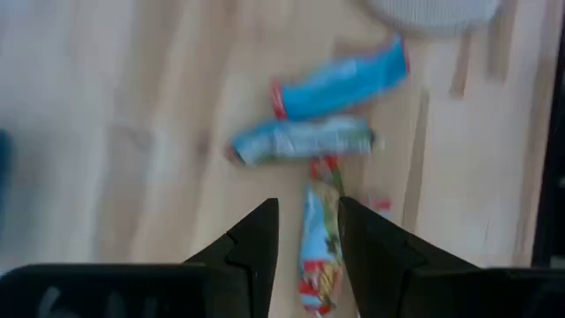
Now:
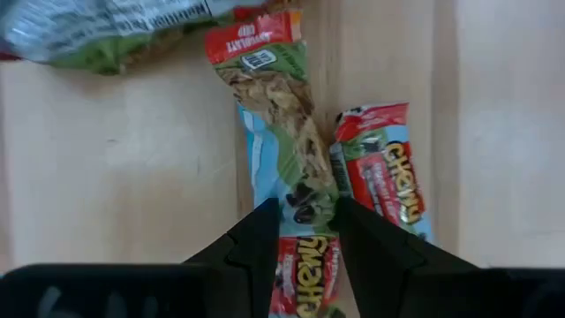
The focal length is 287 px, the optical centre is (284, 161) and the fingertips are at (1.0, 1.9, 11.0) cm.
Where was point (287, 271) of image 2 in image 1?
[315, 277]
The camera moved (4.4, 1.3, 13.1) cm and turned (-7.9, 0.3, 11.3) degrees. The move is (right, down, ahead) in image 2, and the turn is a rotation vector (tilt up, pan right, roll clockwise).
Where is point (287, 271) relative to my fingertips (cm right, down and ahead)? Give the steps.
In image 1: (315, 277)
Lens distortion: small
Without the rotation = (315, 277) rotated by (7.9, -0.3, -11.3) degrees = (330, 226)
Shift in y = 226 - 271 = -45 px
Pixels from centre = 226 - 161 = 65 px
Depth = (focal length · move down - pixels from centre · move ahead) / shift = (287 · 1.3 - 65 · 13.1) / (-45) = (373.1 - 851.5) / (-45) = -478.4 / (-45) = 10.6 cm
Right of the camera = (x - centre x) · depth / focal length = (287 - 284) · 10.6 / 287 = 0.1 cm
Down from the camera = (y - centre y) · depth / focal length = (271 - 161) · 10.6 / 287 = 4.1 cm
Offset = (right, down, depth) - fingertips = (0.1, 4.1, 10.6) - (1.0, 1.9, 11.0) = (-0.9, 2.2, -0.4) cm
If I closed now, would that point be between the fingertips? no
